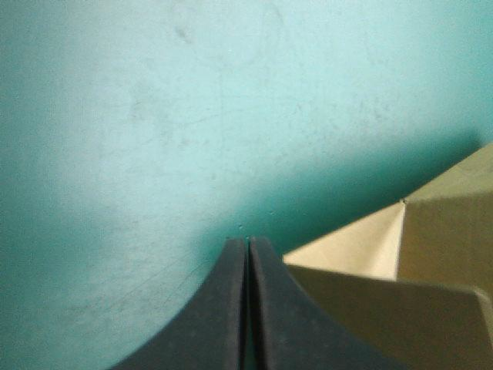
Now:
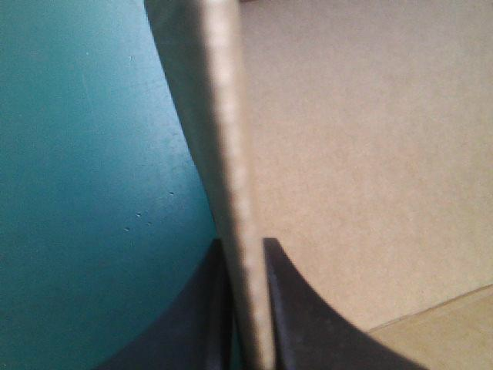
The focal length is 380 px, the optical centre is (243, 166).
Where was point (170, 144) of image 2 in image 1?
[300, 171]
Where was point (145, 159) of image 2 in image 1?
[277, 178]
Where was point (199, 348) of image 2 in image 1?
on the gripper
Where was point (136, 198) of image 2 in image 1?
[263, 214]
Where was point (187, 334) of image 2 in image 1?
on the gripper
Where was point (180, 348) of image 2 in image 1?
on the gripper
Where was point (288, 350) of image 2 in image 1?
on the gripper
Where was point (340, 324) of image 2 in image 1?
on the gripper
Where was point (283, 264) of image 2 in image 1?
on the gripper
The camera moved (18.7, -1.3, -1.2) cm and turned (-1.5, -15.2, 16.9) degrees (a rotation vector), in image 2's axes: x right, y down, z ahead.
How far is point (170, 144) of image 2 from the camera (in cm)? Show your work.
In image 1: (300, 171)
Lens distortion: small
Without the rotation = (300, 171) rotated by (1.5, 15.2, -16.9) degrees = (406, 127)
Disparity in x = 406 − 170 = 236 px
Pixels from centre = 406 − 243 = 163 px
Depth = (focal length × move right − pixels from centre × move ahead) / disparity = (380 × 18.7 − 163 × (-1.2)) / 236 = (7106 − (-195.6)) / 236 = 7301.6 / 236 = 30.9 cm
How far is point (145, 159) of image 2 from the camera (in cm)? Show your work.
In image 1: (277, 178)
Lens distortion: small
Without the rotation = (277, 178) rotated by (1.5, 15.2, -16.9) degrees = (383, 142)
Disparity in x = 383 − 145 = 238 px
Pixels from centre = 383 − 243 = 140 px
Depth = (focal length × move right − pixels from centre × move ahead) / disparity = (380 × 18.7 − 140 × (-1.2)) / 238 = (7106 − (-168)) / 238 = 7274 / 238 = 30.6 cm
